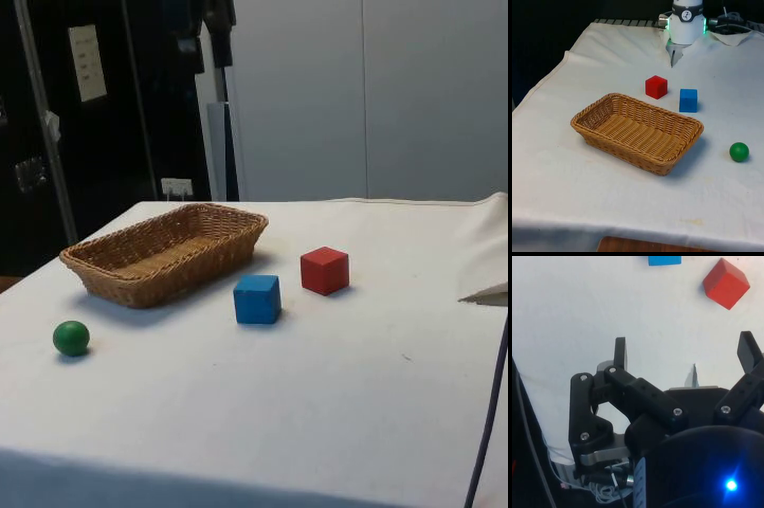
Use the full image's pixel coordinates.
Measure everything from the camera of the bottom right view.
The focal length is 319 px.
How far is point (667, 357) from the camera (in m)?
0.663
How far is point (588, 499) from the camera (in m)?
1.082
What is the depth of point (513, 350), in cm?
65.5
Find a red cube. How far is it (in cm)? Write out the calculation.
Position in the image: (725, 284)
Endpoints: (709, 272), (741, 297)
Apparent size = sqrt((741 - 709)^2 + (297 - 272)^2) = 41 px
True size: about 6.6 cm
Depth = focal length * true size / apparent size = 319 * 6.6 / 41 = 51.4 cm
